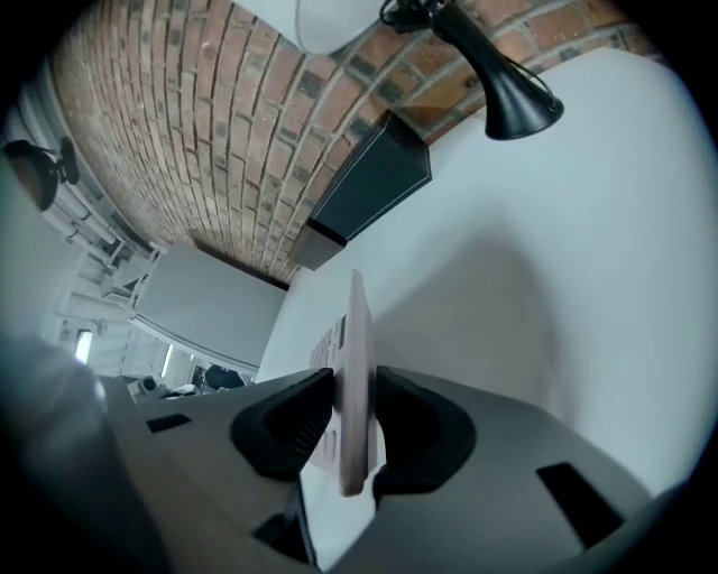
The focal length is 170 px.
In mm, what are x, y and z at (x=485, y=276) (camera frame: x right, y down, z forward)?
(89, -6, 102)

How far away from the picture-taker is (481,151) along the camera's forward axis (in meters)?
0.135

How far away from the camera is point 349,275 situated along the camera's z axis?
0.285 m

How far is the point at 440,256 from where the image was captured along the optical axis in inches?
5.61

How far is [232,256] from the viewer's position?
3.017ft

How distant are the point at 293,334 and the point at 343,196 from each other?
360mm

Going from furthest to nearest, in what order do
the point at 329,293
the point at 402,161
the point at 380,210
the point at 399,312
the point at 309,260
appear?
the point at 309,260
the point at 329,293
the point at 380,210
the point at 402,161
the point at 399,312

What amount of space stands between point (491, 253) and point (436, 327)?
6.8 cm

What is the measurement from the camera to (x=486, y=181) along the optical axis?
0.401 ft

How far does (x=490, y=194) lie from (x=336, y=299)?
25.6 cm

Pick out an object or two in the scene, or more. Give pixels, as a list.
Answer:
- calculator [357, 371]

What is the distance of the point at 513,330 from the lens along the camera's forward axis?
75mm

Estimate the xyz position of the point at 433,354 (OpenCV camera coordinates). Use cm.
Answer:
(5.5, 5.1, 11.2)

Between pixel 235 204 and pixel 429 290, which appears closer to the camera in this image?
pixel 429 290

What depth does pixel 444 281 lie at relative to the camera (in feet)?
0.423

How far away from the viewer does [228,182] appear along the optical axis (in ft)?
1.313

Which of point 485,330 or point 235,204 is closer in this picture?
point 485,330

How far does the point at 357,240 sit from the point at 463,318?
0.842 ft
